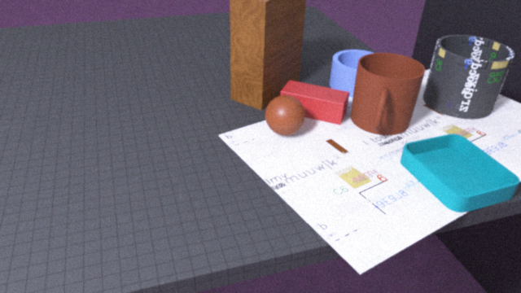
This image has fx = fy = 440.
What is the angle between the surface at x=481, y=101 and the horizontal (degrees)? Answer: 89°
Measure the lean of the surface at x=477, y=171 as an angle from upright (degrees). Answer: 89°
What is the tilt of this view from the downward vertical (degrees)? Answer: 56°
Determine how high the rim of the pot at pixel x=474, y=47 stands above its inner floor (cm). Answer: 9.3 cm
